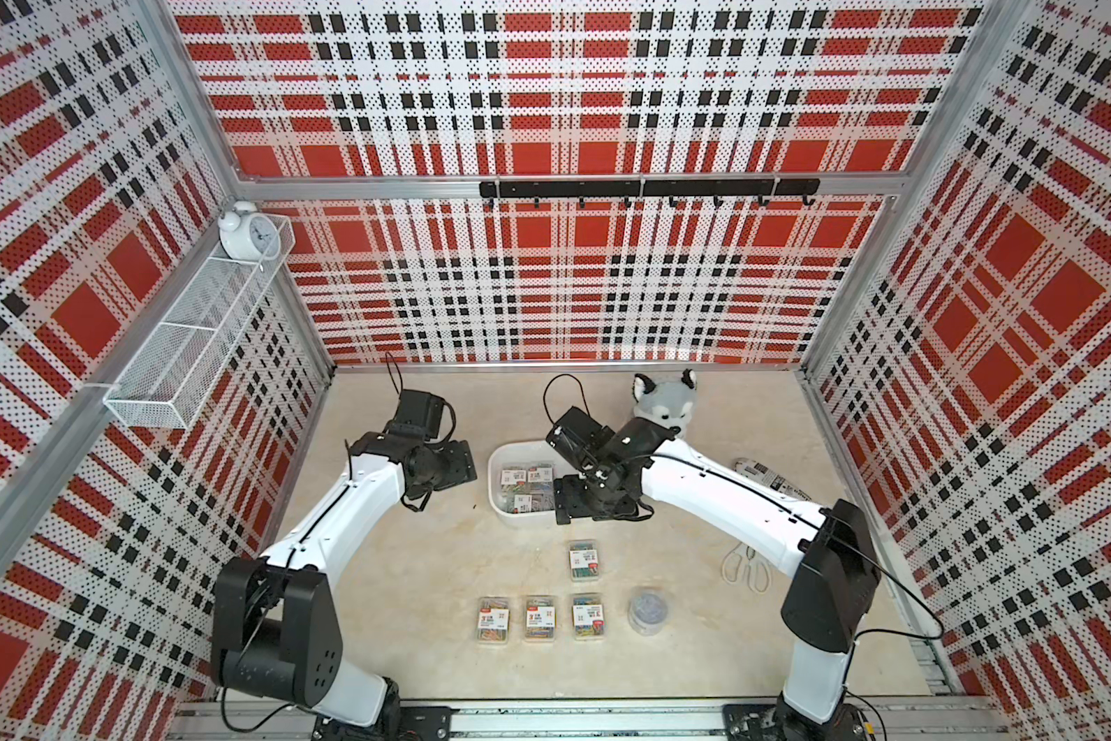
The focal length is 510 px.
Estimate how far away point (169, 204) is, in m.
0.771
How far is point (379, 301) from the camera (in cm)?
113.8
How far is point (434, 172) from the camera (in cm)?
90.8
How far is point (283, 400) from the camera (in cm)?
110.6
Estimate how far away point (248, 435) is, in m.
0.973
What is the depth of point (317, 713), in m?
0.531
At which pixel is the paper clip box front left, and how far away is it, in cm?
(540, 611), 84.6 cm
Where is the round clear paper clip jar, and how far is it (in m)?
(646, 612), 0.842 m
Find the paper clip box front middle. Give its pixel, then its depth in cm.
(495, 612), 84.8 cm
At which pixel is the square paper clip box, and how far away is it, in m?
(588, 612), 0.844 m
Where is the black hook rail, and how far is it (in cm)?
(672, 191), 90.7 cm
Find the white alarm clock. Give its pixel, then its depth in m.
(246, 234), 0.810 m
